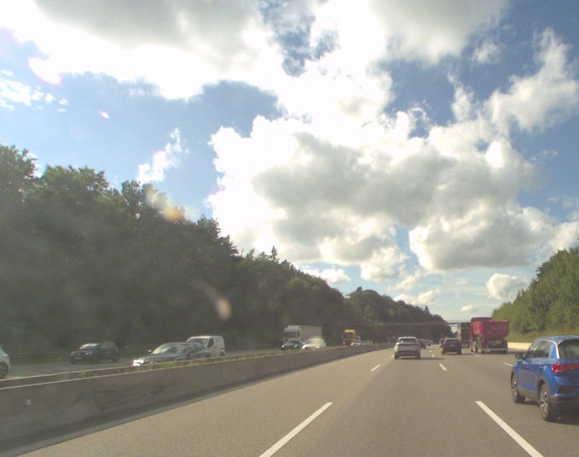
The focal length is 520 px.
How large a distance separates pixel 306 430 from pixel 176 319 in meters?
75.7

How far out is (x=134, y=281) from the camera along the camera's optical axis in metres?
71.7

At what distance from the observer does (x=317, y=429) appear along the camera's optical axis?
27.2ft

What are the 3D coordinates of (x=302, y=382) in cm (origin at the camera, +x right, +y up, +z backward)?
(48, -534, -1783)

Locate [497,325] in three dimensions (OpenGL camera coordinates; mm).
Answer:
(18014, -8044, -41744)

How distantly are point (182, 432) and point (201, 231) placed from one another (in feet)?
252

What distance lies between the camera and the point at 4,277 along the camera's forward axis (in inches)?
2431

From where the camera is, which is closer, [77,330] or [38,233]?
[38,233]

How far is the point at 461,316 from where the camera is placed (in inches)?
2898

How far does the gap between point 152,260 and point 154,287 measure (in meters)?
7.01

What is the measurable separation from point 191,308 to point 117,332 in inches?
734

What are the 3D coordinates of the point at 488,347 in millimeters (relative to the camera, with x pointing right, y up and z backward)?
(17667, -10170, -42528)

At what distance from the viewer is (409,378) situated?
723 inches

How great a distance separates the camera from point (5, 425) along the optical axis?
8639mm

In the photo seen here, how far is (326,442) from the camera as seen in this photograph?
7.22 m

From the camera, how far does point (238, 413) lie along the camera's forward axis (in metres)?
10.7

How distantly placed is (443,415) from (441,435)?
6.60ft

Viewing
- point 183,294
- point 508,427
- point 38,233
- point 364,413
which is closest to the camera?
point 508,427

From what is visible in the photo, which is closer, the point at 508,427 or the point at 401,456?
the point at 401,456

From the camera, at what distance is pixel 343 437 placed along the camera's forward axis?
7.46 m

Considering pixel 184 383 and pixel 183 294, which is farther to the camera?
pixel 183 294

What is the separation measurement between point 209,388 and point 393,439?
9786 mm

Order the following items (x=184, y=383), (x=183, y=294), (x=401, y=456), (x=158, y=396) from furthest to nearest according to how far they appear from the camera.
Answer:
(x=183, y=294) → (x=184, y=383) → (x=158, y=396) → (x=401, y=456)
